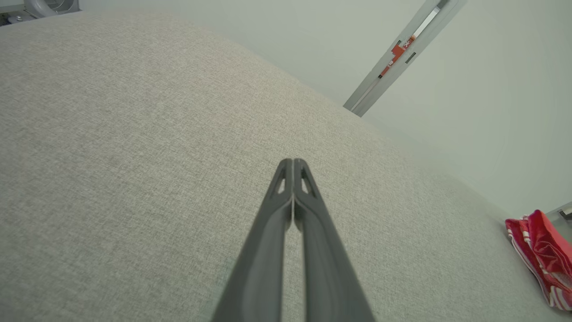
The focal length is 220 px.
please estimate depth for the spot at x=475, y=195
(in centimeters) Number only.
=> 47.3
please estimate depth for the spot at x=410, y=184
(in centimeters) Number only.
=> 33.2
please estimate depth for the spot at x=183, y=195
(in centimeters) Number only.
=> 16.6
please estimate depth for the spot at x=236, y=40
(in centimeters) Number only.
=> 68.3
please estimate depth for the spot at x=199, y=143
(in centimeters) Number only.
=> 20.0
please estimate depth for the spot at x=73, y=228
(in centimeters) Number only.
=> 12.5
